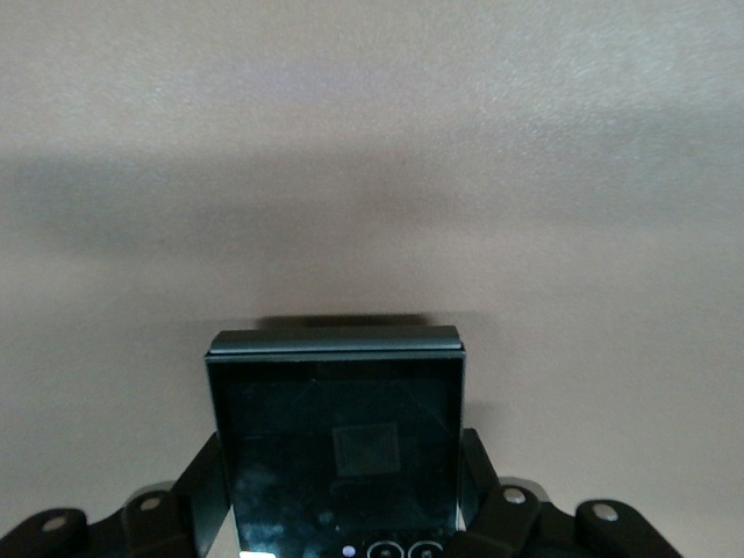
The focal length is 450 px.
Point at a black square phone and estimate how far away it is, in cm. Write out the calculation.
Pixel: (337, 436)
Edges: (222, 442), (458, 442)
Size in the image = 458 - 222 = 236 px
True size ≈ 7.1 cm
Distance = focal length × true size / size in the image = 450 × 7.1 / 236 = 13.5 cm
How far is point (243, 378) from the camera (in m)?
0.128
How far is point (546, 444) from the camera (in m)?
0.161
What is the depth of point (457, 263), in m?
0.142
